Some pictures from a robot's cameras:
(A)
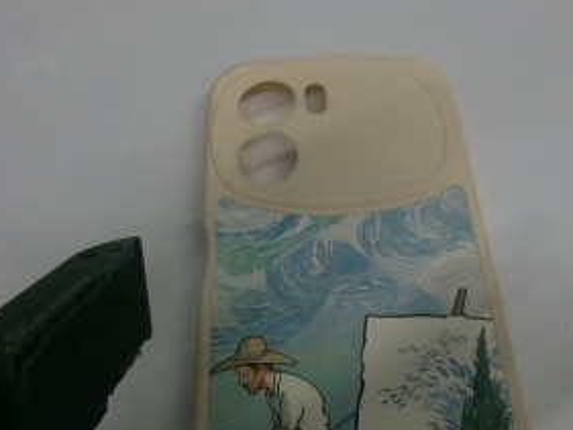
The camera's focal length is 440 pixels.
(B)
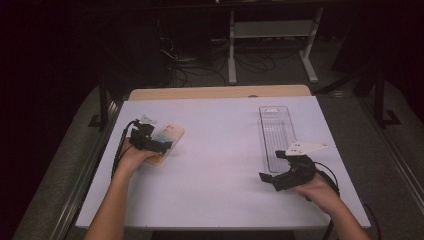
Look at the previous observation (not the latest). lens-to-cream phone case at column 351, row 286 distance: 12.4 centimeters
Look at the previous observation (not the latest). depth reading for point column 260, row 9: 18.2 centimeters
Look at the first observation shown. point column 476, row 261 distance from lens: 12.5 centimeters
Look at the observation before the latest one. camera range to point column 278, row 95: 15.5 centimeters
